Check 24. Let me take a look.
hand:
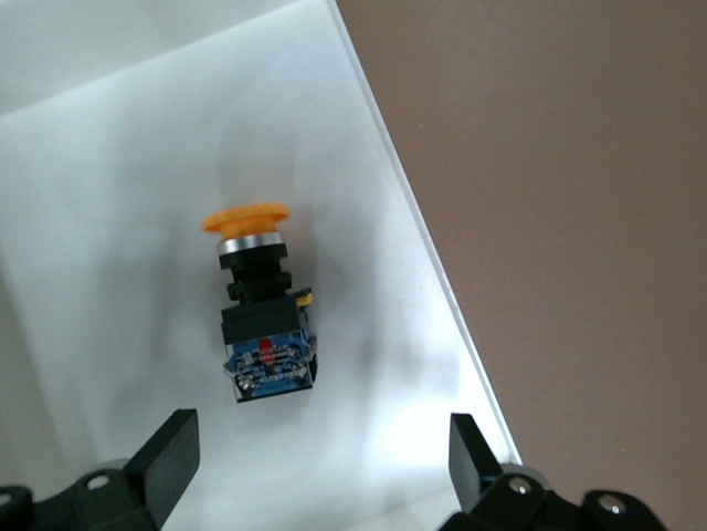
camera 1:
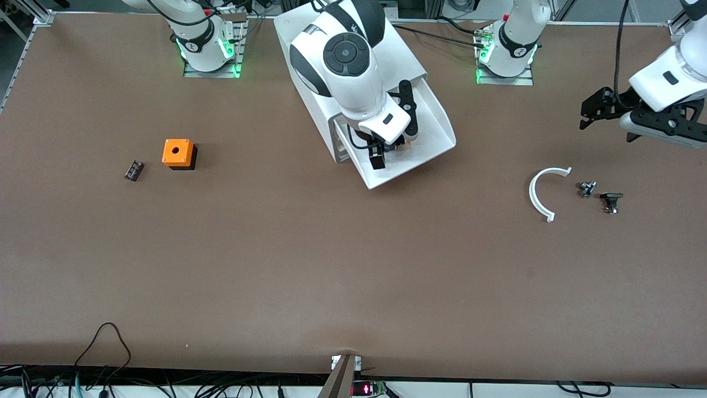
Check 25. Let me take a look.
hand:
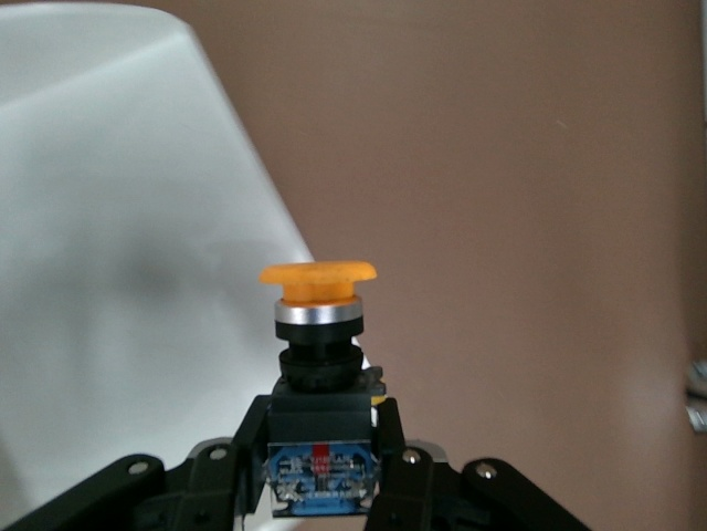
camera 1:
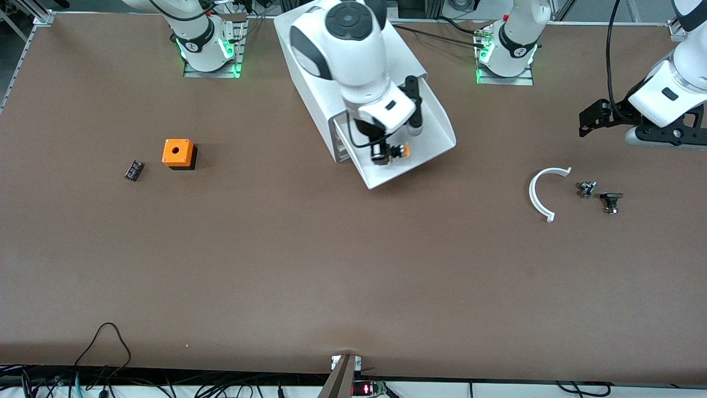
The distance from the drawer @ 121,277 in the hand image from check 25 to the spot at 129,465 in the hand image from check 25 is 156 mm.
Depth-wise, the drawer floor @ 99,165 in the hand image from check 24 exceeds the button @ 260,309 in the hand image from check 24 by 40 mm.
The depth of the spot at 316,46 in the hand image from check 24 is 214 mm.
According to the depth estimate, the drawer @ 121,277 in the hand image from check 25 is 240 mm from the camera.
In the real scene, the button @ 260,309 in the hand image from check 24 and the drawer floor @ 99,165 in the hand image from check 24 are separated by 121 mm, point to point.
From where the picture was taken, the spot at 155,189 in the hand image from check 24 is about 215 mm away.
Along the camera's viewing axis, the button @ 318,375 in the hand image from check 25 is 135 mm out.
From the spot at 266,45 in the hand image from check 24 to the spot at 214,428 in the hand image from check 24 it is 192 mm.
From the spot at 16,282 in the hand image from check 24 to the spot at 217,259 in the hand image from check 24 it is 105 mm.
